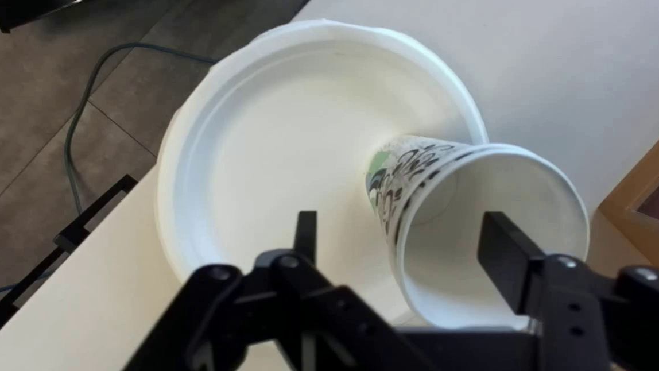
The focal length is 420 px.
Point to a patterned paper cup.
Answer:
[410,164]

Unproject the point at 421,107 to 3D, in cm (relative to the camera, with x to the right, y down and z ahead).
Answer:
(6.1, -5.2, 28.3)

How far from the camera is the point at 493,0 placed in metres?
0.281

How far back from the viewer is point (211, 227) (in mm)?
275

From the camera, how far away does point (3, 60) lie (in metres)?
0.978

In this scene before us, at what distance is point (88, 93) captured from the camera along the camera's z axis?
102.9cm

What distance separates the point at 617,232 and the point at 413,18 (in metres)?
0.244

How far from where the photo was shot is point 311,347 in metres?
0.100

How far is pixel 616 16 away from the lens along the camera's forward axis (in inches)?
11.81

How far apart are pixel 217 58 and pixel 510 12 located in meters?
0.890

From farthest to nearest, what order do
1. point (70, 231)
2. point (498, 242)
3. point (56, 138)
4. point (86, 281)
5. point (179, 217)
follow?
point (56, 138), point (70, 231), point (86, 281), point (179, 217), point (498, 242)

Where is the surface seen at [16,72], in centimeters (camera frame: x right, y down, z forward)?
(-74.6, -27.0, 99.0)

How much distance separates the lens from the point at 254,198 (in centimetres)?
28.5

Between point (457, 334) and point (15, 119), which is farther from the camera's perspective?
point (15, 119)

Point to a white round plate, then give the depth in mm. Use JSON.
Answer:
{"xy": [273, 129], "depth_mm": 275}

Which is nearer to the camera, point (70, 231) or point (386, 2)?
point (386, 2)

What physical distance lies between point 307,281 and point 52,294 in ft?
0.844

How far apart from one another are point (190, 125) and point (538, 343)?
0.217 m

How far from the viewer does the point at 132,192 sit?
27.6 centimetres
